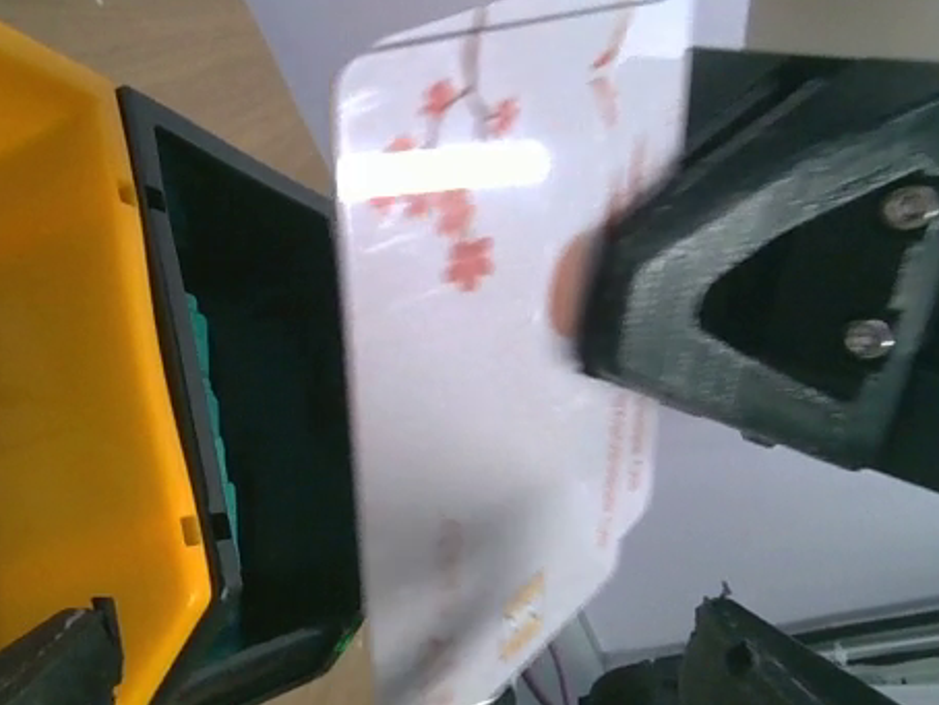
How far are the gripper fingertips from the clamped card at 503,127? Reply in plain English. The clamped card at 503,127 lies roughly 6.0 cm from the fingertips.
